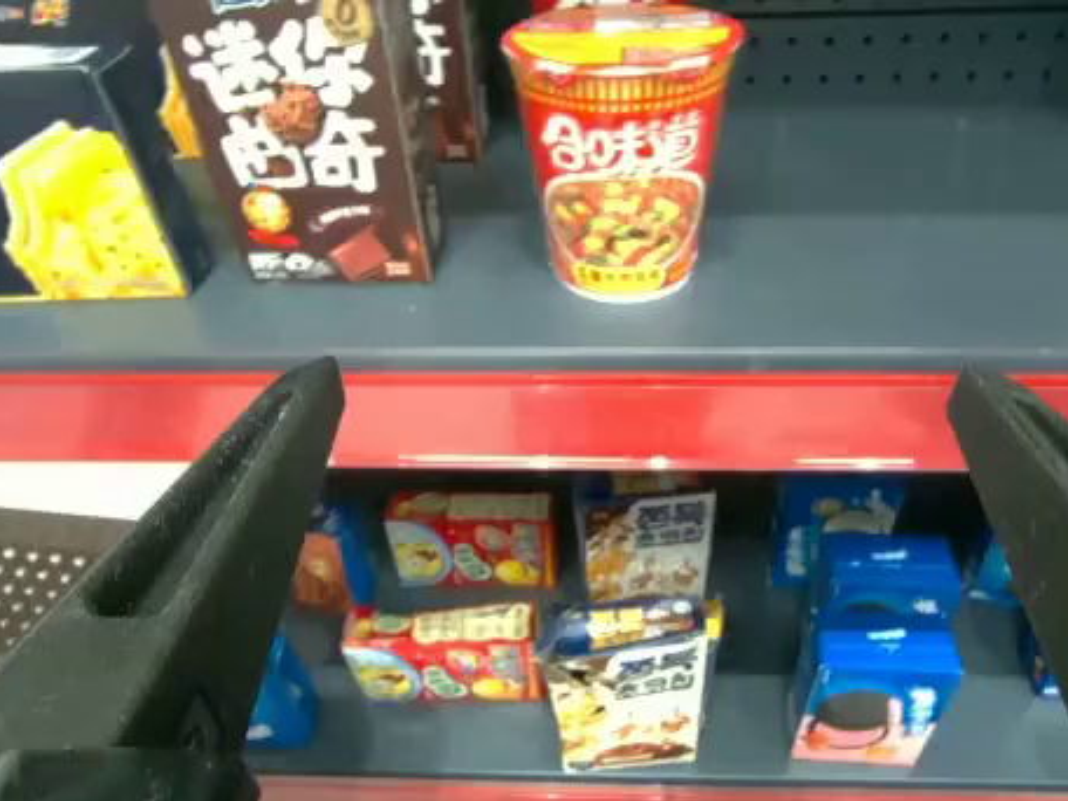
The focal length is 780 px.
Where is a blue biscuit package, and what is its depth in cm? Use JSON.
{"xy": [827, 502], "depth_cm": 62.2}
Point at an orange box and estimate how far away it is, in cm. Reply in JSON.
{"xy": [469, 539], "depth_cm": 66.0}
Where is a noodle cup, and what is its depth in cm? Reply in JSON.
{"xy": [619, 69], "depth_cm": 26.6}
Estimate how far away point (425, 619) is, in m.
0.609
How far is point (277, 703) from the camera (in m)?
0.605
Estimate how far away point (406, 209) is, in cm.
33.4
